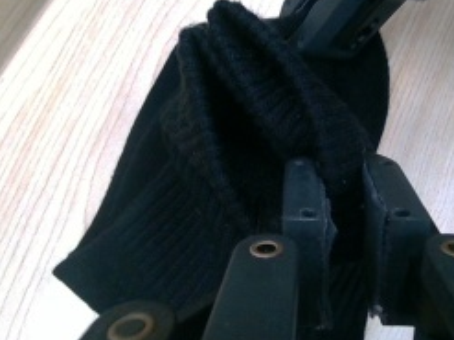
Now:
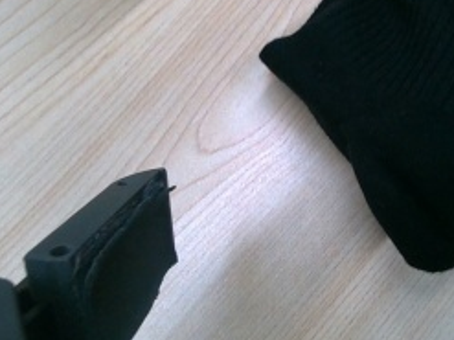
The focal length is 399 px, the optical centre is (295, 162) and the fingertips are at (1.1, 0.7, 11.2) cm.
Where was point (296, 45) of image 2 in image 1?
[91, 266]
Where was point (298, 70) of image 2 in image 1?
[96, 293]
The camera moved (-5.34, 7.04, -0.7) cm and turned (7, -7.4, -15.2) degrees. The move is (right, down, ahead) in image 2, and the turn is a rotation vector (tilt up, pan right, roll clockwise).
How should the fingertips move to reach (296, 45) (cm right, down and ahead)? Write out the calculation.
Same point in image 1: (91, 266)
Lens distortion: small
Corrected for the turn = (91, 266) rotated by (-7, 7.4, 15.2) degrees = (121, 262)
Disparity in y = 262 - 45 = 217 px
Pixels from centre = 262 - 162 = 100 px
Depth = (focal length · move down - pixels from centre · move ahead) / disparity = (399 · 7.04 - 100 · (-0.7)) / 217 = (2808.96 - (-70)) / 217 = 2878.96 / 217 = 13.3 cm
Right of the camera = (x - centre x) · depth / focal length = (296 - 295) · 13.3 / 399 = 0.0 cm
Down from the camera = (y - centre y) · depth / focal length = (45 - 162) · 13.3 / 399 = -3.9 cm
From the fingertips = (right, down, depth) - fingertips = (0.0, -3.9, 13.3) - (1.1, 0.7, 11.2) = (-1.1, -4.6, 2.1) cm
Between the fingers? no
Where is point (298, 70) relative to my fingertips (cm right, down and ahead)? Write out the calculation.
Same point in image 1: (96, 293)
Lens distortion: small
Corrected for the turn = (96, 293) rotated by (-7, 7.4, 15.2) degrees = (118, 289)
Disparity in y = 289 - 70 = 219 px
Pixels from centre = 289 - 162 = 127 px
Depth = (focal length · move down - pixels from centre · move ahead) / disparity = (399 · 7.04 - 127 · (-0.7)) / 219 = (2808.96 - (-88.9)) / 219 = 2897.86 / 219 = 13.2 cm
Right of the camera = (x - centre x) · depth / focal length = (298 - 295) · 13.2 / 399 = 0.1 cm
Down from the camera = (y - centre y) · depth / focal length = (70 - 162) · 13.2 / 399 = -3.0 cm
From the fingertips = (right, down, depth) - fingertips = (0.1, -3.0, 13.2) - (1.1, 0.7, 11.2) = (-1.0, -3.7, 2.0) cm
Between the fingers? no
